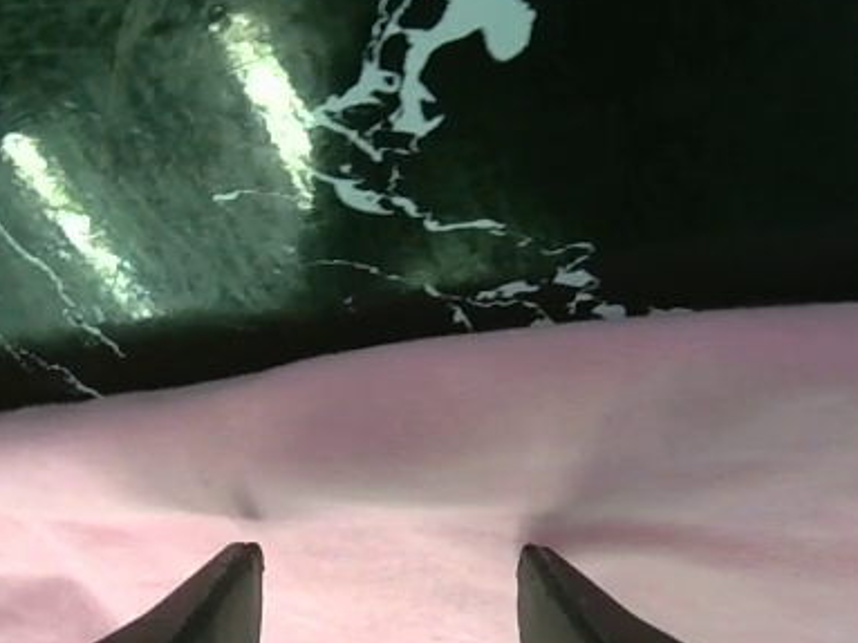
[INFO] the pink cloth at column 847, row 500 side relative to gripper (left/right): Right
